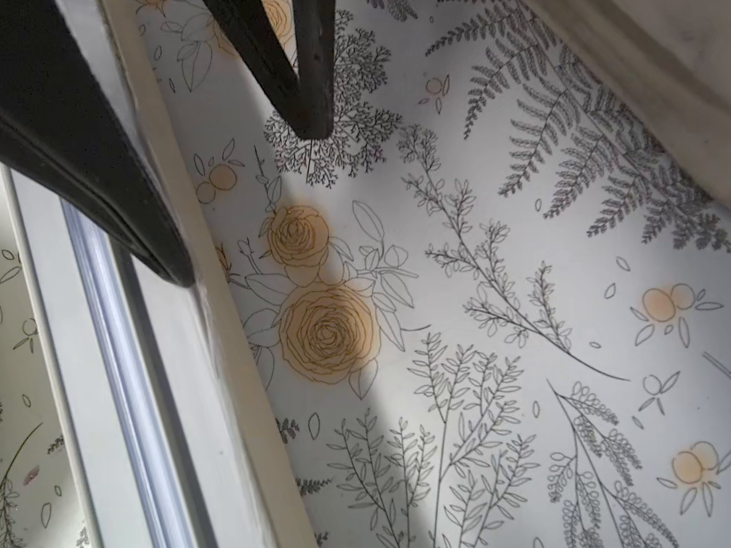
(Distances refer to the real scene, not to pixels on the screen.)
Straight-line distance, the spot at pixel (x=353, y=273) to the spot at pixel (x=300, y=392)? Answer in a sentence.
The spot at pixel (x=353, y=273) and the spot at pixel (x=300, y=392) are 5.3 cm apart.
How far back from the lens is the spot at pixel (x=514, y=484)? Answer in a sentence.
The camera is separated from the spot at pixel (x=514, y=484) by 19.4 cm.
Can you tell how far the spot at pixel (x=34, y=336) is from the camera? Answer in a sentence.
The distance from the camera to the spot at pixel (x=34, y=336) is 18.8 cm.
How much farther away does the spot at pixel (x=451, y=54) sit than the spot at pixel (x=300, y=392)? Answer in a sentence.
Behind the spot at pixel (x=300, y=392), at a greater camera distance, sits the spot at pixel (x=451, y=54), by 6.0 cm.
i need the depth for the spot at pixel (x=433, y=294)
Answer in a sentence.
The distance from the camera to the spot at pixel (x=433, y=294) is 21.6 cm.
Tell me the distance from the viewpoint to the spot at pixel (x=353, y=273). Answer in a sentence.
The spot at pixel (x=353, y=273) is at a depth of 21.5 cm.
